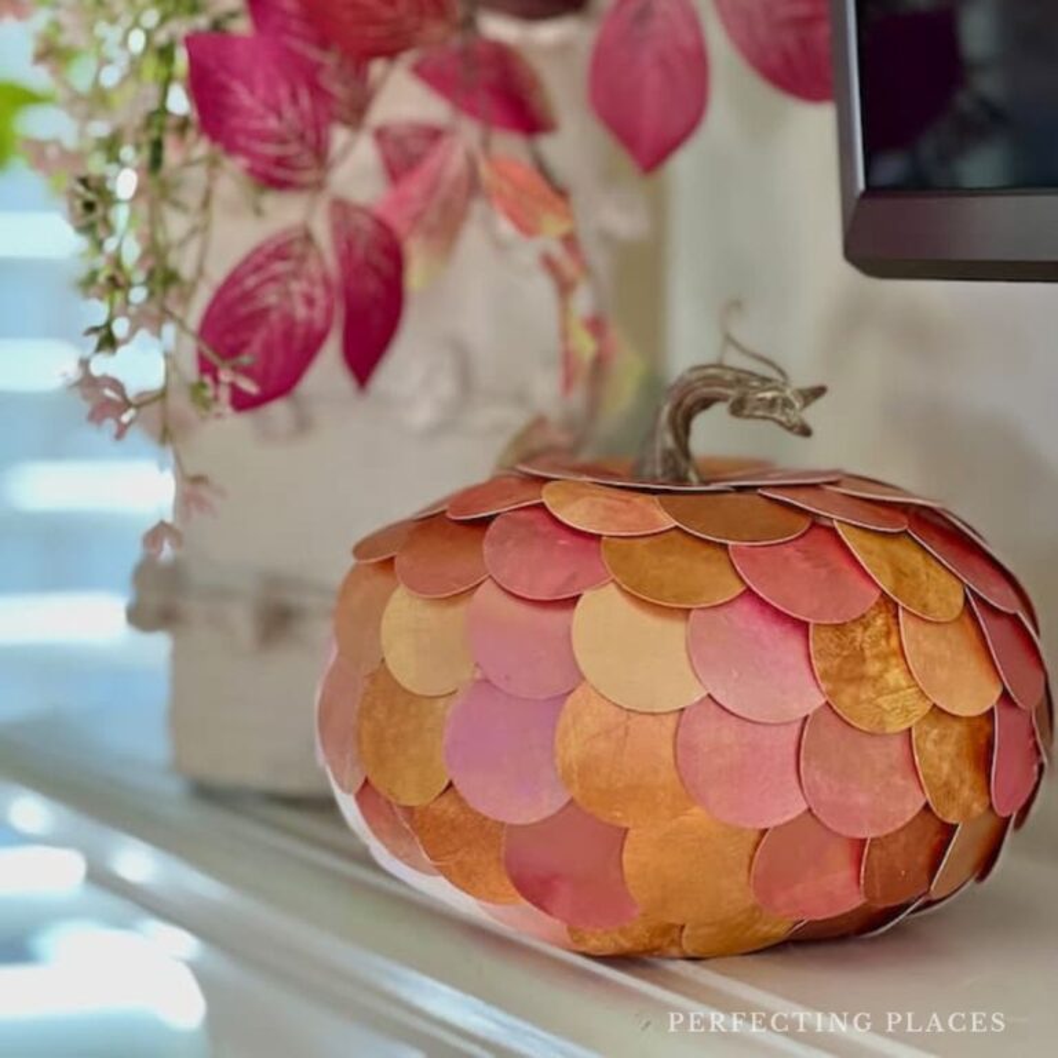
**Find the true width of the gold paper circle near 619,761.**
1.6 inches

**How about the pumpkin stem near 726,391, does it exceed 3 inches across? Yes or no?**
no

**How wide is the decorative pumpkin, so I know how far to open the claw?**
7.7 inches

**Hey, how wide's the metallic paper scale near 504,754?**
1.6 inches

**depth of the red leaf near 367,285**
29.8 inches

